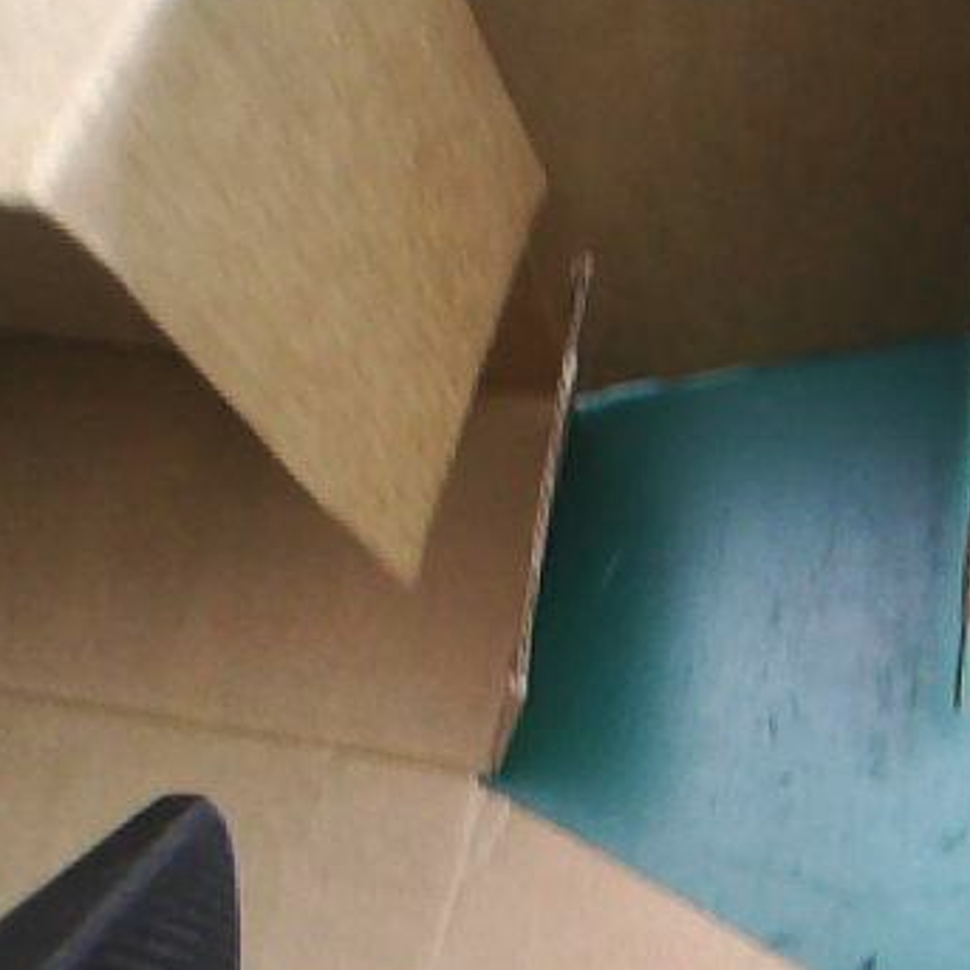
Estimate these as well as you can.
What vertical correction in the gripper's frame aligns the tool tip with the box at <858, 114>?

Up 5.2 centimeters.

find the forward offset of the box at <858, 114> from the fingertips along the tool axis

18.4 centimeters.

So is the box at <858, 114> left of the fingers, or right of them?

Right.

